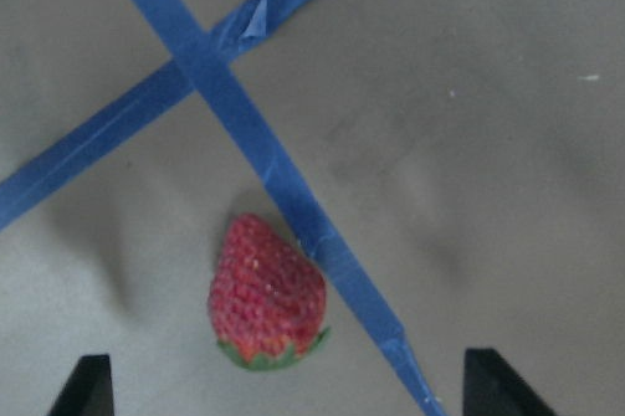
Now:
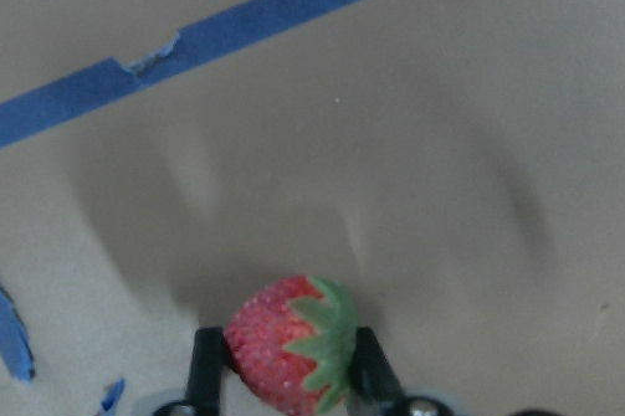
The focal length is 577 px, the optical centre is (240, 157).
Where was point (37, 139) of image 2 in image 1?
out of view
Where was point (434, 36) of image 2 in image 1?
out of view
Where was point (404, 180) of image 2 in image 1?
out of view
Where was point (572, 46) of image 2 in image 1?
[38, 339]
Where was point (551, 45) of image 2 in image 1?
[17, 343]
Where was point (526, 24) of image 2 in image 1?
out of view
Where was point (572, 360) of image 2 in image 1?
out of view
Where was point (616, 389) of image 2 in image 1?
out of view
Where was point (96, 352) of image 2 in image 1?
out of view
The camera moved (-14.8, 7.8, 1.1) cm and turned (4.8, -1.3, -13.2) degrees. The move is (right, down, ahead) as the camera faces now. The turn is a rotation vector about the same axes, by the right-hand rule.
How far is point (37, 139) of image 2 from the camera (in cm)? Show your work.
Match in image 1: out of view, so can't triangulate
Estimated depth ≈ 14.1 cm
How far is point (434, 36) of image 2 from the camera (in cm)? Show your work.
Match in image 1: out of view, so can't triangulate
Estimated depth ≈ 14.3 cm
